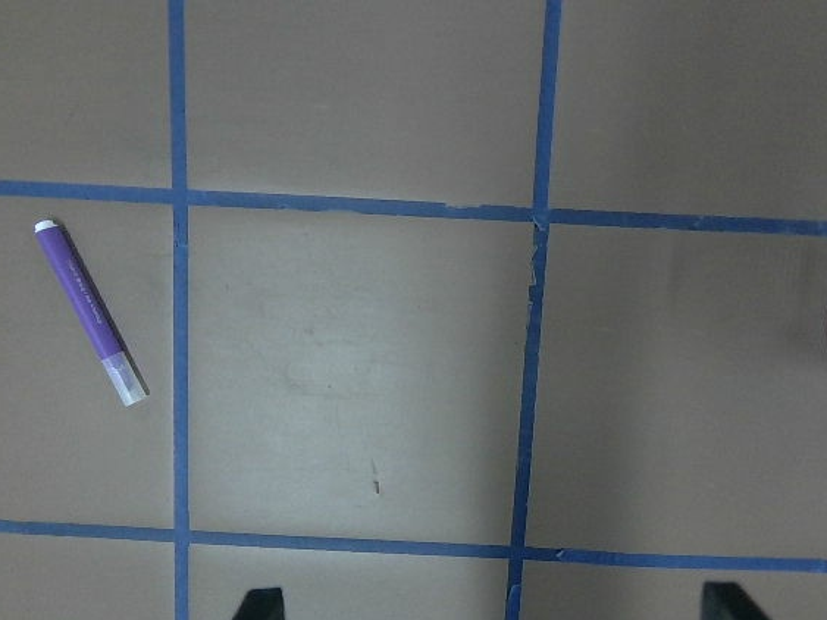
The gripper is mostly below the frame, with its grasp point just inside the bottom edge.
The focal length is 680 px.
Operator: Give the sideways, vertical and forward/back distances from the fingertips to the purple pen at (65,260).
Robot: Your fingertips get to the purple pen if you move the hand 0.261 metres to the left, 0.087 metres up and 0.302 metres forward.
